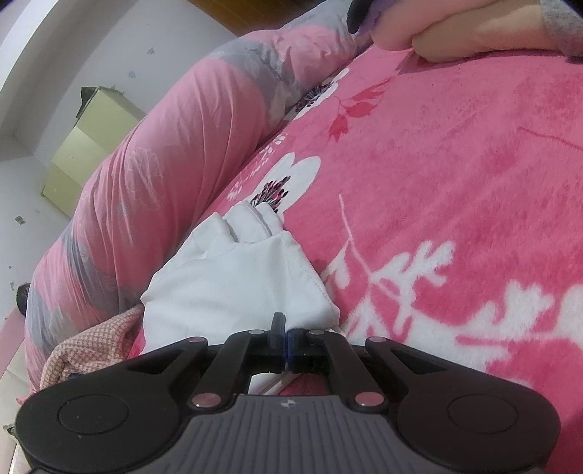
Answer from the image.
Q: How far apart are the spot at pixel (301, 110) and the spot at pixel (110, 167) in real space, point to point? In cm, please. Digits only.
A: 45.4
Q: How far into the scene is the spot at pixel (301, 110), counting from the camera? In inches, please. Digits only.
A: 23.6
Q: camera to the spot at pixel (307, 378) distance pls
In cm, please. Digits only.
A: 10.7
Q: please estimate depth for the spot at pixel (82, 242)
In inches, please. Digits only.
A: 20.3
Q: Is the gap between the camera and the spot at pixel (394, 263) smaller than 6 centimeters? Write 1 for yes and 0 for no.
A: 0
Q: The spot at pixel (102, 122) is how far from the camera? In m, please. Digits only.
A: 1.641
